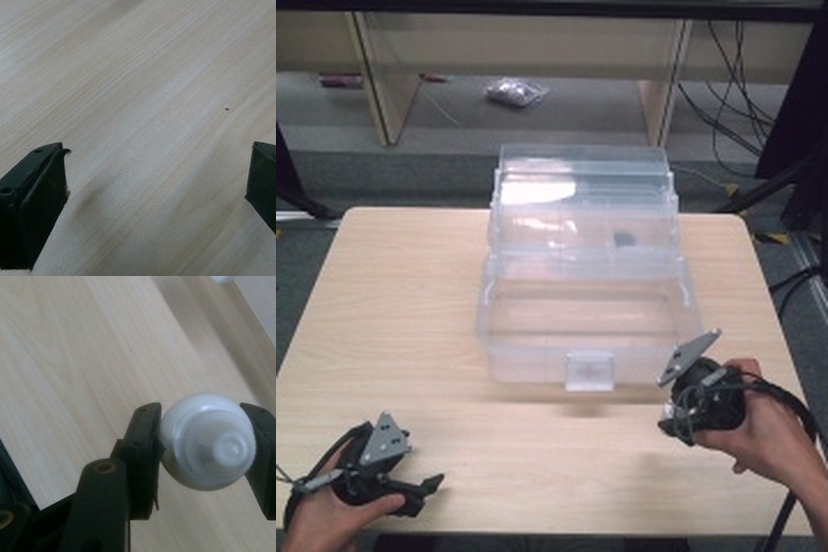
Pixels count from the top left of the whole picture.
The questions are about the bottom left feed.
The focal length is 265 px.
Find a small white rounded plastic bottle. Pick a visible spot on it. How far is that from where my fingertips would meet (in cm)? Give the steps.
Where the fingertips would meet: at (195, 421), depth ≈ 11.2 cm
Small white rounded plastic bottle: at (208, 441), depth ≈ 7.4 cm
Forward = object depth − fingertip depth = 7.4 − 11.2 = -3.8 cm
Right of the fingertips ≈ 0.1 cm
Down from the fingertips ≈ 0.4 cm
Total distance = √(forward² + right² + down²) = √((-3.8)² + 0.1² + 0.4²) = 3.8 cm
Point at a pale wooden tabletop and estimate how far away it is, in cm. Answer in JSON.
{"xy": [68, 351], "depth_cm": 19.6}
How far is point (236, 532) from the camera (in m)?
0.20
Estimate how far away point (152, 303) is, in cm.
20.4
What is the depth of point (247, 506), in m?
0.20
